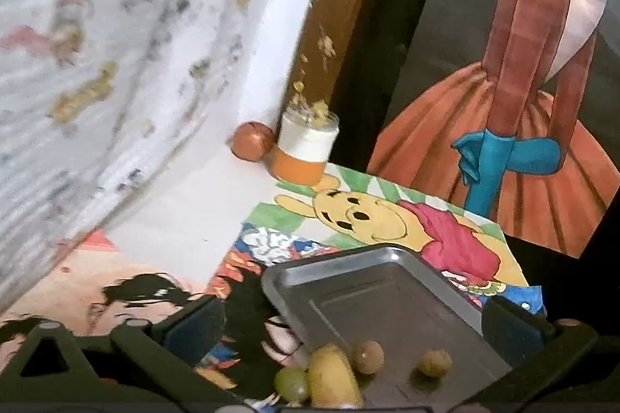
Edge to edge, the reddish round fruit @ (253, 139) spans 6.1 centimetres.
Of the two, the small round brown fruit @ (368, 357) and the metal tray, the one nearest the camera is the small round brown fruit.
